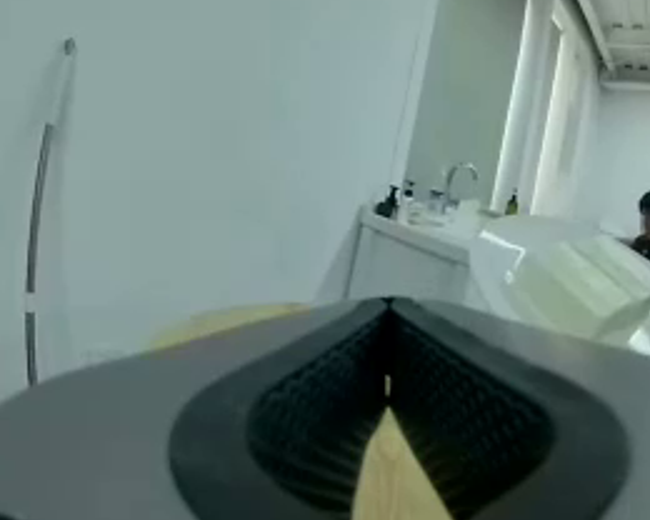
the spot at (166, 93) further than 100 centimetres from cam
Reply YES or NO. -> NO.
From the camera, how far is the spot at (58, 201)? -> 76.1 centimetres.
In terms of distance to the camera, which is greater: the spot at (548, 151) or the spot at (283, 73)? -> The spot at (548, 151).
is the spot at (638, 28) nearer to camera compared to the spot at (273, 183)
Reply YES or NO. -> NO.
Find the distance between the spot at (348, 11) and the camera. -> 101.5 centimetres.
